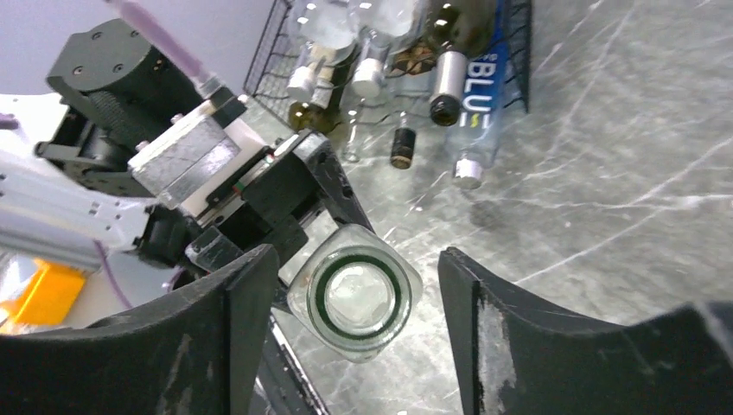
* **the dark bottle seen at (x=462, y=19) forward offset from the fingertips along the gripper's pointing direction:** 296 millimetres
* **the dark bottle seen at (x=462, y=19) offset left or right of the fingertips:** Right by 92 millimetres
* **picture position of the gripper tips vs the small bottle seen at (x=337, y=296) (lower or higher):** Higher
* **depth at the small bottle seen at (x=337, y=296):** 174 millimetres
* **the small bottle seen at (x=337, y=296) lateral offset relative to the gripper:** Left by 11 millimetres
